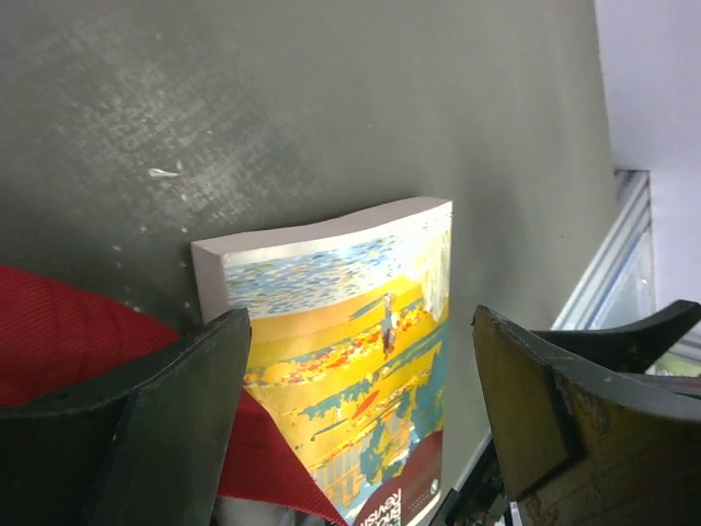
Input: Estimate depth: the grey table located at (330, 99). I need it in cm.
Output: 18.4 cm
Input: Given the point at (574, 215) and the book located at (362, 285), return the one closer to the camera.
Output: The book located at (362, 285)
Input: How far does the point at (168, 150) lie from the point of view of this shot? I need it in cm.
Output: 14.6 cm
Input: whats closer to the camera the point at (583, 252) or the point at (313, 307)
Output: The point at (313, 307)
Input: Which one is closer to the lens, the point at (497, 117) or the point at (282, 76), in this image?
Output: The point at (282, 76)
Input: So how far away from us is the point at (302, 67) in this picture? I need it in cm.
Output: 17.2 cm
